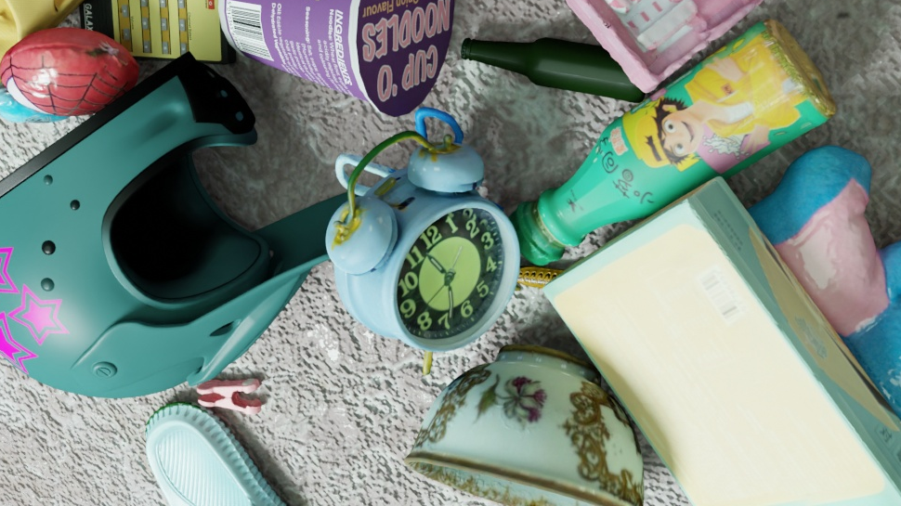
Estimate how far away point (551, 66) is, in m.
0.540
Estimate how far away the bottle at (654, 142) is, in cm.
53.1
